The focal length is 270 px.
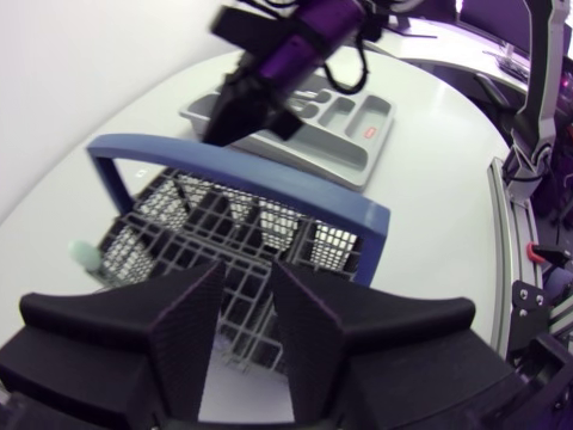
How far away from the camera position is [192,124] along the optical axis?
0.470 meters

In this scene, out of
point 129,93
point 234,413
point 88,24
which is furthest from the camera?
point 129,93

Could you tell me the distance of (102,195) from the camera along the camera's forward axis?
1.302 ft

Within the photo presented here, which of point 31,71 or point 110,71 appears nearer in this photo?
point 31,71

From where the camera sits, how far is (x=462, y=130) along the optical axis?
1.729 ft

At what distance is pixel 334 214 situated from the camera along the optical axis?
11.2 cm

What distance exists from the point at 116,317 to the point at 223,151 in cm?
10.5

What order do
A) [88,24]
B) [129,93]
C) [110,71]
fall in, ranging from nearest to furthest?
[88,24] < [110,71] < [129,93]

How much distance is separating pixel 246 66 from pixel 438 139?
466 millimetres

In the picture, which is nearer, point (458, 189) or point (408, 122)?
point (458, 189)

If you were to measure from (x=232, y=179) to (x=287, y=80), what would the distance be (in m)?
0.130

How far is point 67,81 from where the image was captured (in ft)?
1.338

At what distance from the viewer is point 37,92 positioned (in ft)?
1.135

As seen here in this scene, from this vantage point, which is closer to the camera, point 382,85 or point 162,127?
point 162,127

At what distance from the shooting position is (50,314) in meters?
0.031

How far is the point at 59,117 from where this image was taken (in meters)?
0.426

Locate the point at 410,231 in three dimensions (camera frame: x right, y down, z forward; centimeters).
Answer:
(17.8, 2.5, 36.1)

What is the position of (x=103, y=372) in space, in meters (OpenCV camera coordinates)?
(-0.027, 0.025, 0.029)

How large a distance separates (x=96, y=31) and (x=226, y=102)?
552 mm

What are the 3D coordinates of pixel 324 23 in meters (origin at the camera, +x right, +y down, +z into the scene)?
(0.037, -0.158, 0.184)

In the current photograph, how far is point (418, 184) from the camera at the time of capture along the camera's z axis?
417 mm

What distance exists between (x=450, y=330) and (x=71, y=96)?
71.9cm

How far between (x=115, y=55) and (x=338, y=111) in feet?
1.882
